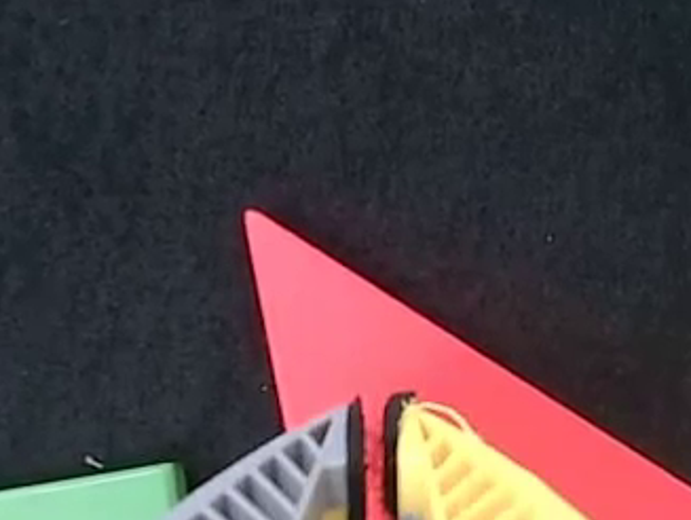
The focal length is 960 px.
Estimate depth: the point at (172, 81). approx. 161 millimeters
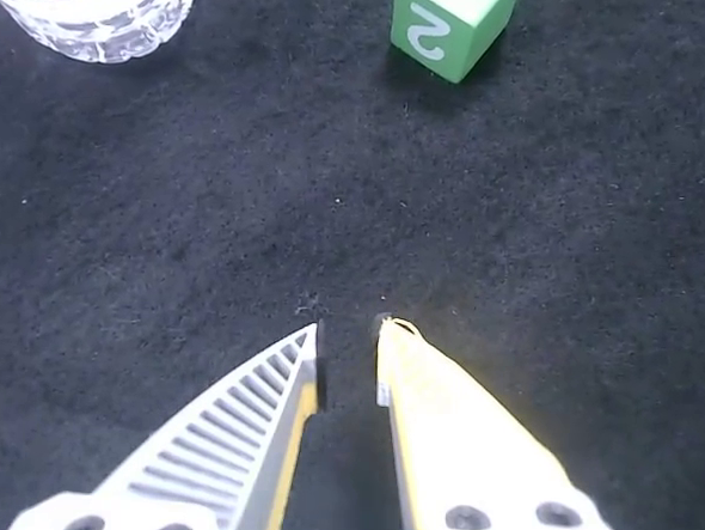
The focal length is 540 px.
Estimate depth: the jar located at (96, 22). approx. 155 millimeters
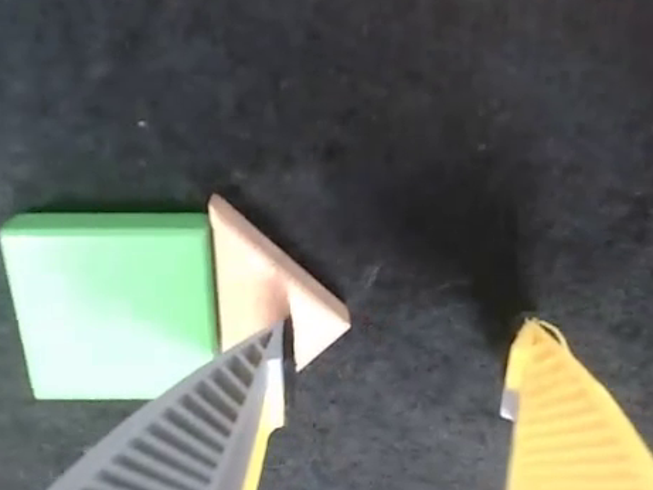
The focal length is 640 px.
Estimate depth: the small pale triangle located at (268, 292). approx. 117 millimeters
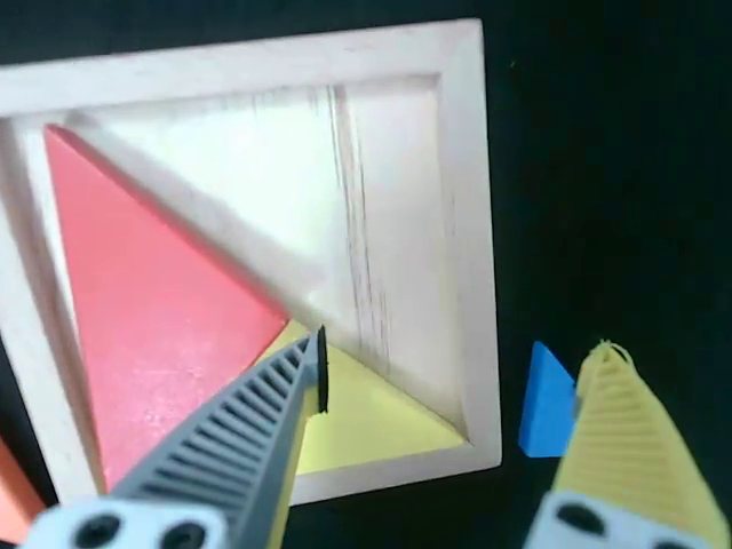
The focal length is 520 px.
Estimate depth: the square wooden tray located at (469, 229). approx. 133 millimeters
